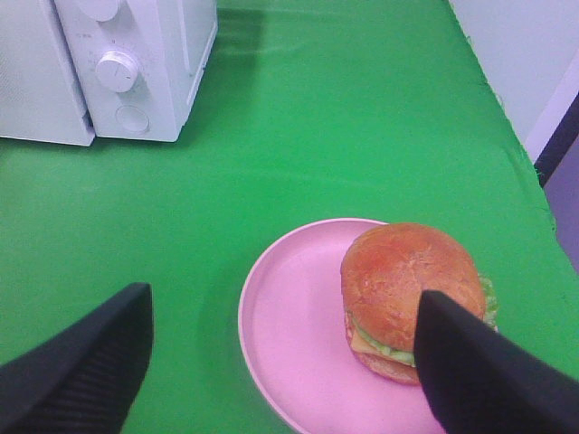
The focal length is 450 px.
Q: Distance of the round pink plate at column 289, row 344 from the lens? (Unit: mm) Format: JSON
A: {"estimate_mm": 368}
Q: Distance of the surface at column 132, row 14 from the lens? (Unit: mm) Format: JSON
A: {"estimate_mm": 420}
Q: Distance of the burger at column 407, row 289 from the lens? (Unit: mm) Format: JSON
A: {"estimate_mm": 308}
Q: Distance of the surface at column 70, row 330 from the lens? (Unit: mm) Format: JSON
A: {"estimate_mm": 85}
